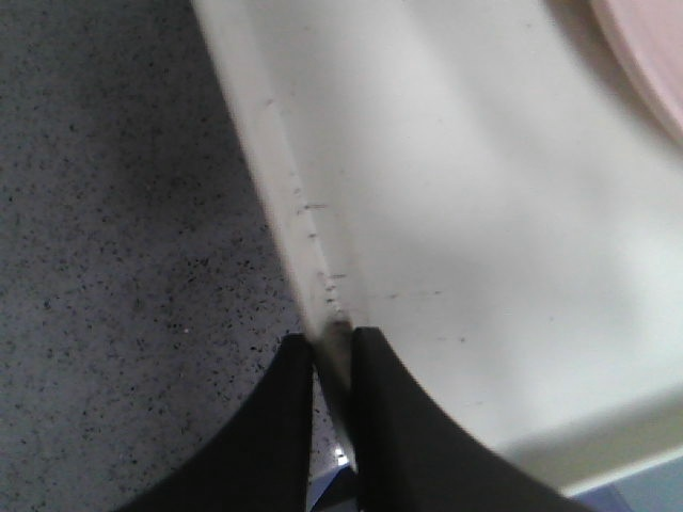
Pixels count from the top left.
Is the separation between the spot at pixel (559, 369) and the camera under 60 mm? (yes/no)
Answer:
No
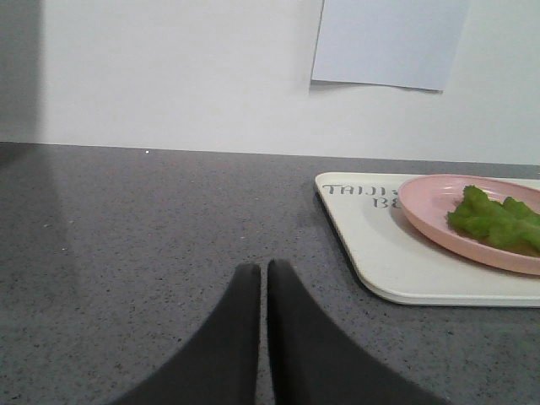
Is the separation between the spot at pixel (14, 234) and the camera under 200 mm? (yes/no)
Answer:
No
